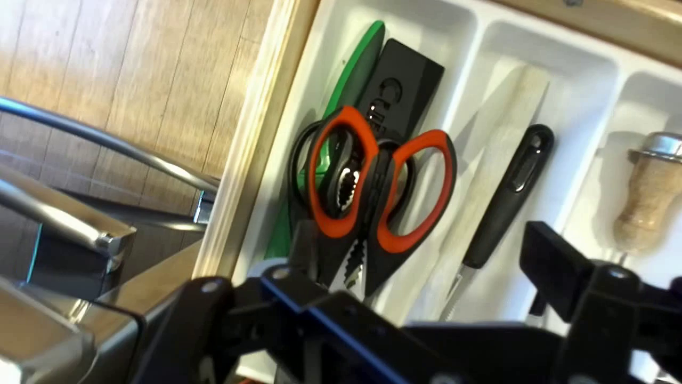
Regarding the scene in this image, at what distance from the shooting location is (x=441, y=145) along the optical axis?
0.737ft

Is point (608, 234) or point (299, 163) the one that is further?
point (608, 234)

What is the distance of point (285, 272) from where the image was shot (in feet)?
0.382

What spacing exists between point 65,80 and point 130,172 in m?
0.302

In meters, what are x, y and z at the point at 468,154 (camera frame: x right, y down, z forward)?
(0.085, -0.026, 0.264)

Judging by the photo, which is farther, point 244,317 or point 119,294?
point 119,294

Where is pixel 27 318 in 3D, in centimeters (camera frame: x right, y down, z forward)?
(-13.9, 5.5, 17.2)

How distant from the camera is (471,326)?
9.7 centimetres

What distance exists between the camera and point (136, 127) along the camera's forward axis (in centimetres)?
108.5

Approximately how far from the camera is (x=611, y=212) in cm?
28.4

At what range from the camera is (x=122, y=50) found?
3.491ft

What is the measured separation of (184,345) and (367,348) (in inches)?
1.61

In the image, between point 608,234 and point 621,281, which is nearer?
point 621,281

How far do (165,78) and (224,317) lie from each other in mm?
1123

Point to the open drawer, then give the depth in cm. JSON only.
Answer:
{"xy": [261, 134], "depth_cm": 21.6}

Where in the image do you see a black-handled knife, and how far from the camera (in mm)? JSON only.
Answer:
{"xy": [508, 197], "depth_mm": 262}

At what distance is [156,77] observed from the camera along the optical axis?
1070mm

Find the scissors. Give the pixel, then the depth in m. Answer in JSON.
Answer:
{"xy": [341, 226], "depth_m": 0.223}

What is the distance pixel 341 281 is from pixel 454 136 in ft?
0.397

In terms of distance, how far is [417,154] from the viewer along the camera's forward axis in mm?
253
